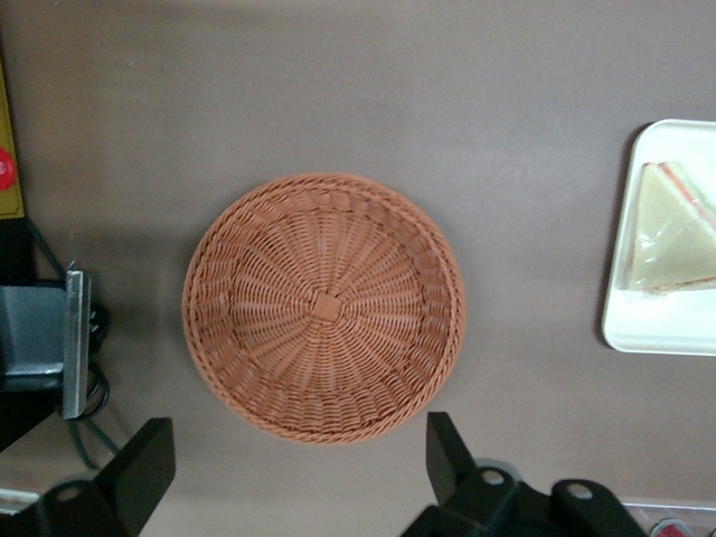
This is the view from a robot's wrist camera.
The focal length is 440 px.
In this image, the depth of the tray seen at (660, 329) is roughly 50.8 centimeters.
The surface at (212, 124) is at a depth of 45.9 centimeters.
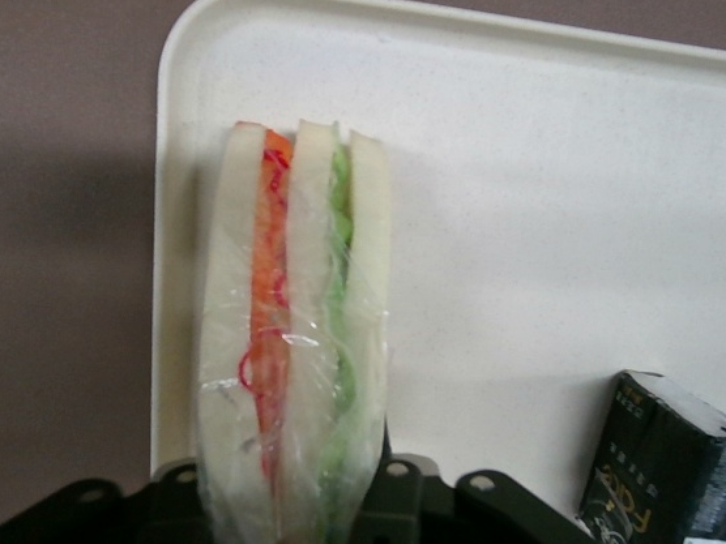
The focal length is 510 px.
In this image, the depth of the surface at (300, 437) is roughly 11.4 centimeters.
The sandwich seen at (295, 350) is at a depth of 12.3 centimeters.
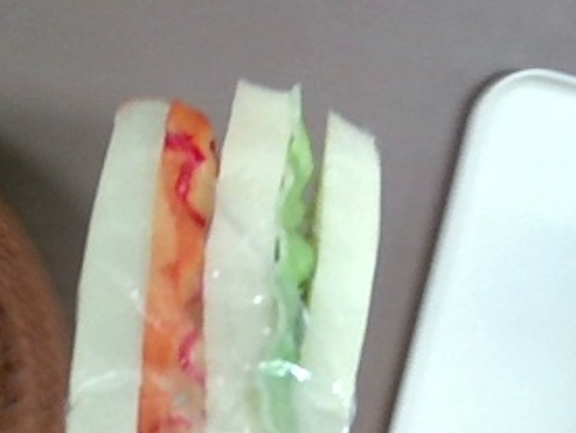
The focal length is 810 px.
In this image, the depth of the sandwich seen at (221, 398) is roughly 11.2 centimeters.
The surface at (462, 431) is at a depth of 46.8 centimeters.
